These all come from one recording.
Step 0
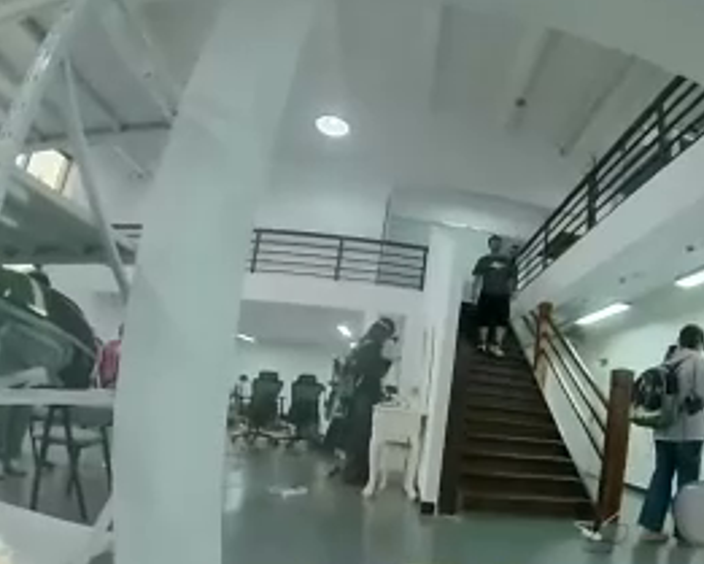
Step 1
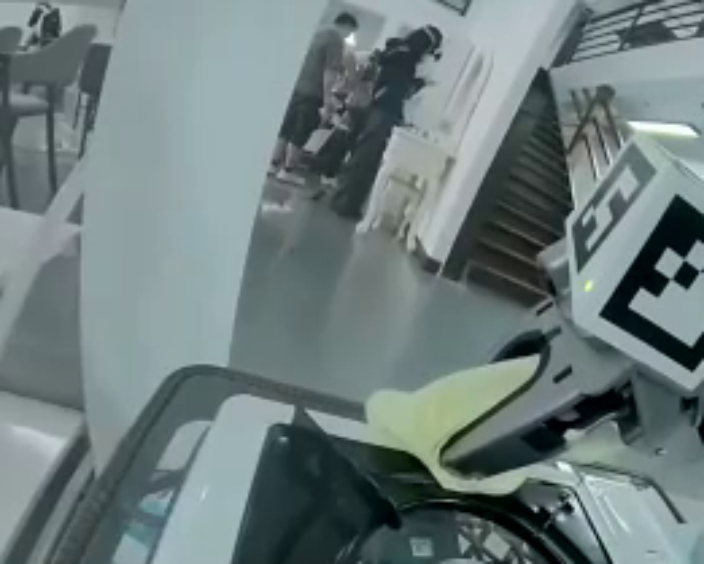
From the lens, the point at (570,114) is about 14.6 ft away.
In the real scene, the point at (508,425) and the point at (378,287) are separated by 6.9 ft, point to point.
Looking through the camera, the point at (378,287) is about 7.5 ft away.
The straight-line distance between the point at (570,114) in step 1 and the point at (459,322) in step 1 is 12.3 ft.
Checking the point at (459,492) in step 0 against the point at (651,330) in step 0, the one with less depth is the point at (459,492) in step 0.
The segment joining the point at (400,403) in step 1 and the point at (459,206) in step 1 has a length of 8.2 ft.
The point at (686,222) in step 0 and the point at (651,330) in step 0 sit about 5.5 ft from each other.
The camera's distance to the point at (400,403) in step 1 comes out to 0.7 ft.
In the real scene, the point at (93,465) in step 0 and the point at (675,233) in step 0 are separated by 15.5 ft, point to point.
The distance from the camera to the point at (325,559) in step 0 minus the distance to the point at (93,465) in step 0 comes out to -2.3 ft.
